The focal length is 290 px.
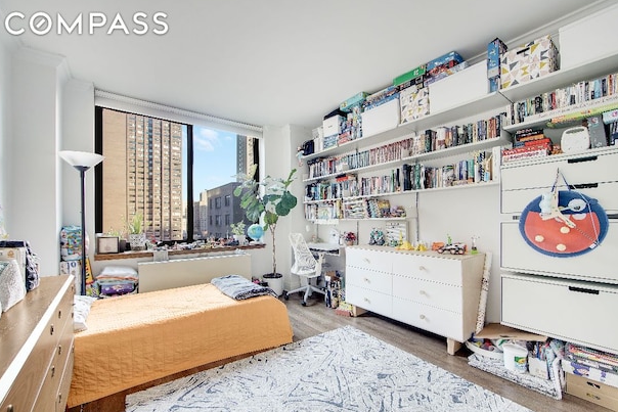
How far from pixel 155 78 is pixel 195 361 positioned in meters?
2.73

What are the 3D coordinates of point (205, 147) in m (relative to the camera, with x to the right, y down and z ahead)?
(-1.50, -0.84, 4.24)

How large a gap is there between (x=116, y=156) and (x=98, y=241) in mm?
1089

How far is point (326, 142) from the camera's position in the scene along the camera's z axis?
13.2ft

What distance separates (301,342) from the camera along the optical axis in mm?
2671

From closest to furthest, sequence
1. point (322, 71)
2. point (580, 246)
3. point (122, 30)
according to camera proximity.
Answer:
point (580, 246) < point (122, 30) < point (322, 71)

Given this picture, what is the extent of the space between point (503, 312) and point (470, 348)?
0.46m

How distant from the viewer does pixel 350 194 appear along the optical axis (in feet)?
12.5

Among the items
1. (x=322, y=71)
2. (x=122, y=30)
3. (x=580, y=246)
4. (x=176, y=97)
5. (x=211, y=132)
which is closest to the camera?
(x=580, y=246)

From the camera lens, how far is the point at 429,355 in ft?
7.83

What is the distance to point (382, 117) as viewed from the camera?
3.18 meters

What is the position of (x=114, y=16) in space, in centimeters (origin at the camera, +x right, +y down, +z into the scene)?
(-141, -137, 215)

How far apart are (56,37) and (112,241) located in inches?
78.0

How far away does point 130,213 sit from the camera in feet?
12.1

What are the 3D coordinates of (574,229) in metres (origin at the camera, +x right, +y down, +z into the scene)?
(1.71, 0.15, 1.84)

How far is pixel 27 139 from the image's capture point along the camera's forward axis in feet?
8.40

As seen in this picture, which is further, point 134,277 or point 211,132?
point 211,132

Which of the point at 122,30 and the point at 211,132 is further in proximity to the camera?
the point at 211,132

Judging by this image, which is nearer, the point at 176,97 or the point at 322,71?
the point at 322,71

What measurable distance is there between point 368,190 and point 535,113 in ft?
5.76

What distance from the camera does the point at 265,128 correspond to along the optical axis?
4.59m

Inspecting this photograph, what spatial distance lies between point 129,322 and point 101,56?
2309mm

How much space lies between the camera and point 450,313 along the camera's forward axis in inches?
94.6
